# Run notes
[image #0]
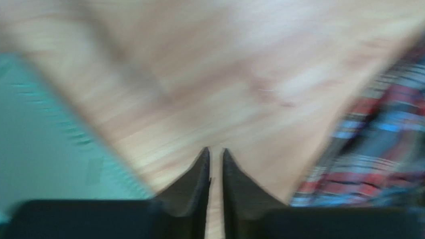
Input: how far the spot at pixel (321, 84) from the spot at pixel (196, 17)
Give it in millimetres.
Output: about 119 millimetres
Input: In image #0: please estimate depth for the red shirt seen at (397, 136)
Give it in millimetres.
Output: about 279 millimetres
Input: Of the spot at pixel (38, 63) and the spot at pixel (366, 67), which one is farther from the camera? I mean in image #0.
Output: the spot at pixel (366, 67)
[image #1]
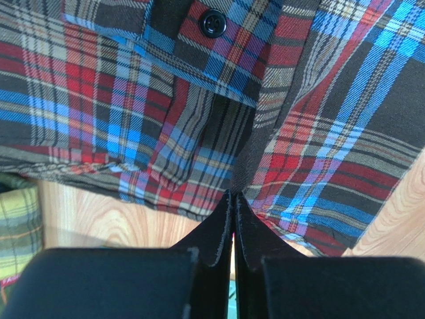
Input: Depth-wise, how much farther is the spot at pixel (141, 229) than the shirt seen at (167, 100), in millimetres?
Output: about 71 millimetres
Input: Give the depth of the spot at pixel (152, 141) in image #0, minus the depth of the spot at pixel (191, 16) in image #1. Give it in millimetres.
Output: 75 millimetres
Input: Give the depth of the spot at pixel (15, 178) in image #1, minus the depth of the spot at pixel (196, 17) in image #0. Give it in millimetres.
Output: 56 millimetres
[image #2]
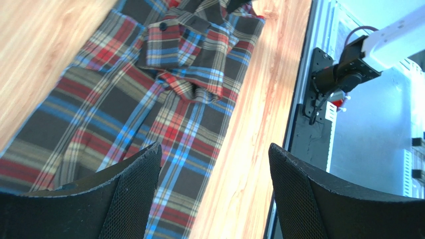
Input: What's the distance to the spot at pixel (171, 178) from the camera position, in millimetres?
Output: about 340 millimetres
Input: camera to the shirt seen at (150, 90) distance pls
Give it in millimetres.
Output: about 341 millimetres
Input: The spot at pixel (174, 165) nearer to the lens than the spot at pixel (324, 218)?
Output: no
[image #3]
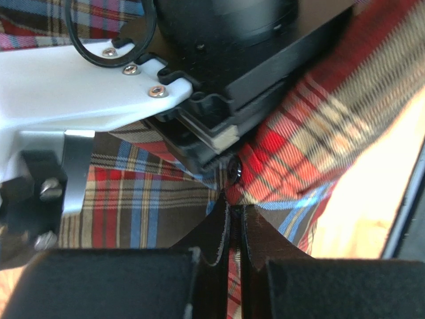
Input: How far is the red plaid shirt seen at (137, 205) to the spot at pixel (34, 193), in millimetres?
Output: about 152 millimetres
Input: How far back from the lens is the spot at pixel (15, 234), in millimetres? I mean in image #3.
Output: about 95 millimetres
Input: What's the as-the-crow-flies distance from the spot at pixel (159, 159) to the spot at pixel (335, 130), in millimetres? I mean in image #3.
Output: about 147 millimetres
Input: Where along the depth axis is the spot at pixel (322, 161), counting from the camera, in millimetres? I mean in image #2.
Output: about 514 millimetres
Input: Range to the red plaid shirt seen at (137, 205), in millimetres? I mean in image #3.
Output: about 242 millimetres
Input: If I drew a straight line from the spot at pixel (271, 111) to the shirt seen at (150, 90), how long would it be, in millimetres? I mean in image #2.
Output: about 267 millimetres
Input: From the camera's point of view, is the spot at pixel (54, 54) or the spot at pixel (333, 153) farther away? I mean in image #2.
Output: the spot at pixel (333, 153)
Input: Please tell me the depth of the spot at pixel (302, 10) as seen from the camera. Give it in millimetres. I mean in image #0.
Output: about 173 millimetres
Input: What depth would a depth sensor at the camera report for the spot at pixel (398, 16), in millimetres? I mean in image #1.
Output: about 136 millimetres
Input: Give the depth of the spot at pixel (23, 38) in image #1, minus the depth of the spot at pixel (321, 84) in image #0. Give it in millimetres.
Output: -50 millimetres
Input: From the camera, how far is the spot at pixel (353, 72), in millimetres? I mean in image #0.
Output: about 214 millimetres
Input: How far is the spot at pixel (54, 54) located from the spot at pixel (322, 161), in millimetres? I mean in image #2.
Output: about 564 millimetres
